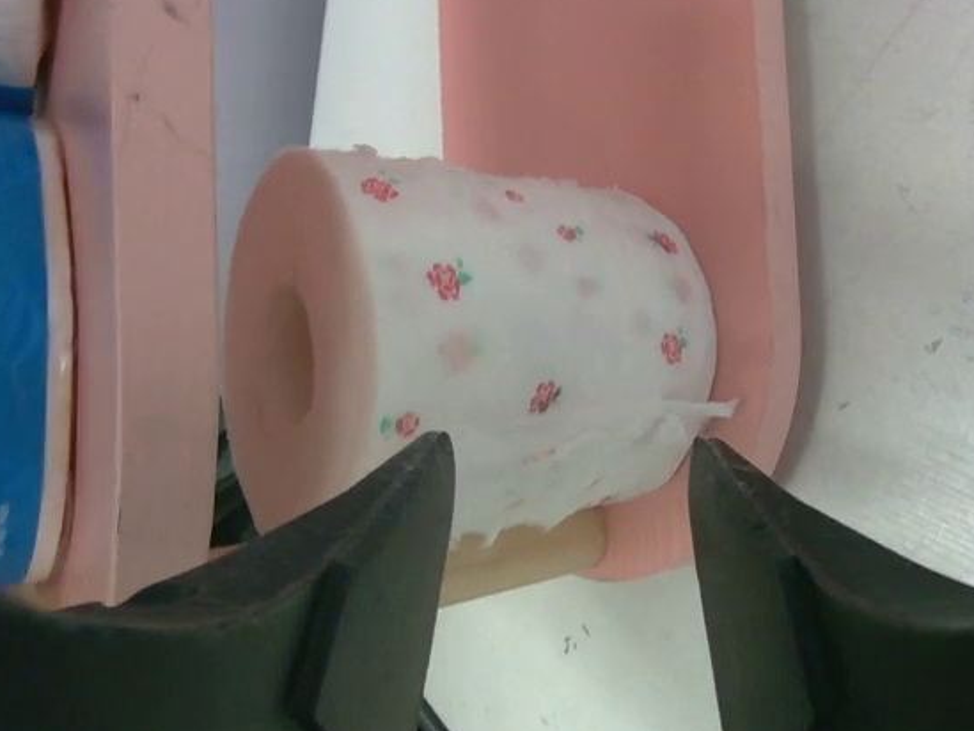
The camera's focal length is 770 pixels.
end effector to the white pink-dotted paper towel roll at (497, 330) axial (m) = 0.038
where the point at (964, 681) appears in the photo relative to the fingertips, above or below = below
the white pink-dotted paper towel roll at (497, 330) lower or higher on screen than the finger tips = higher
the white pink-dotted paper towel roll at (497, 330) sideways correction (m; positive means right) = -0.017
